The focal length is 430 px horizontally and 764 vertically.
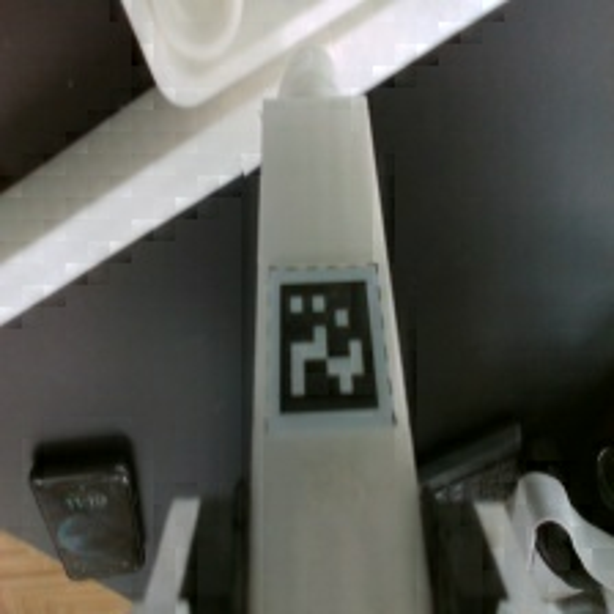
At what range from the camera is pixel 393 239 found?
29.7 centimetres

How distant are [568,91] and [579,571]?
312 mm

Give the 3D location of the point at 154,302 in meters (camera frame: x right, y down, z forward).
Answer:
(-0.104, 0.000, 0.290)

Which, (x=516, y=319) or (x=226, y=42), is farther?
(x=516, y=319)

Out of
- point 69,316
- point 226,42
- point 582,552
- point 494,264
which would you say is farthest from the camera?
point 582,552

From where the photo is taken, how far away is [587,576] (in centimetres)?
43.7

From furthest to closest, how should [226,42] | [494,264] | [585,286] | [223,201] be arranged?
[585,286] > [494,264] > [223,201] > [226,42]

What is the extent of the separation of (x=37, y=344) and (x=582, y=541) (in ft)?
1.62

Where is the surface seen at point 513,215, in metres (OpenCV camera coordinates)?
(0.142, -0.034, 0.304)

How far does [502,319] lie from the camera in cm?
37.0

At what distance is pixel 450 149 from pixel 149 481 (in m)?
0.31

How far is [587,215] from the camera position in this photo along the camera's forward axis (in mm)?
319

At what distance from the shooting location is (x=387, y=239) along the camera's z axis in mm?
296

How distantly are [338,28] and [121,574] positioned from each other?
0.43 metres

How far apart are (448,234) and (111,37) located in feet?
0.72

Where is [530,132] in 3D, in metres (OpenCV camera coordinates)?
(0.135, -0.059, 0.269)

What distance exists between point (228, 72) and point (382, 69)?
66 millimetres

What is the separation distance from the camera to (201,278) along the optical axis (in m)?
0.28

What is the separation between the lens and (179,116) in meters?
0.20

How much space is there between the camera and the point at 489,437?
18.48 inches

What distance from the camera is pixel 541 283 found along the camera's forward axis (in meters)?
0.35

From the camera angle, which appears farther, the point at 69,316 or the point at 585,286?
the point at 585,286

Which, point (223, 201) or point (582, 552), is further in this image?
point (582, 552)
